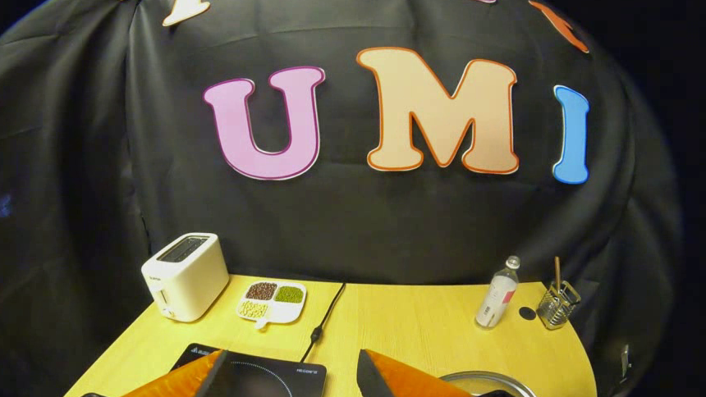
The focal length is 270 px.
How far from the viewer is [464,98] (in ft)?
1.578

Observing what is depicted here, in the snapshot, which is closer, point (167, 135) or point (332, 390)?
point (332, 390)

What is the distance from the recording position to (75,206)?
37.0 cm

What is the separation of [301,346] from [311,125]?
486mm

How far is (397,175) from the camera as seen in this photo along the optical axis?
21.21 inches

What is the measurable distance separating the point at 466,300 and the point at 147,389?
65.4 cm

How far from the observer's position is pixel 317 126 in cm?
51.6

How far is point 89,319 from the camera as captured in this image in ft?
1.109

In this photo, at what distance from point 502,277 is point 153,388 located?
0.542 m

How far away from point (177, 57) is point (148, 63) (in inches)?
4.56

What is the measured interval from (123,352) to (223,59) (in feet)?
2.467

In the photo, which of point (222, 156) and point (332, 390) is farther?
point (222, 156)

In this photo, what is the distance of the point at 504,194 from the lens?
1.772 feet

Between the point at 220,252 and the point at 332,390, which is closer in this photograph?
the point at 332,390

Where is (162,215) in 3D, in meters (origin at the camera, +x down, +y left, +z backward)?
(0.033, 0.517, -0.585)

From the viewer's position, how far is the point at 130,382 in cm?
20.5

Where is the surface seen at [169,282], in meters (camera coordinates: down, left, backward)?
(0.168, 0.334, -0.371)

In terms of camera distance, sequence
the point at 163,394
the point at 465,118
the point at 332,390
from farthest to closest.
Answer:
the point at 465,118 > the point at 332,390 > the point at 163,394

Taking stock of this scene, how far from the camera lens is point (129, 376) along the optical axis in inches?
8.55

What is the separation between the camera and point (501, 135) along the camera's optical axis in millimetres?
504

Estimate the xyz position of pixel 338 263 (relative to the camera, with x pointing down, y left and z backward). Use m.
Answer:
(0.172, 0.031, -0.595)

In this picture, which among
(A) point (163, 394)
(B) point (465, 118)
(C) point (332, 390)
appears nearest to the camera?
(A) point (163, 394)

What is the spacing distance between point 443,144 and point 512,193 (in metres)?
0.215
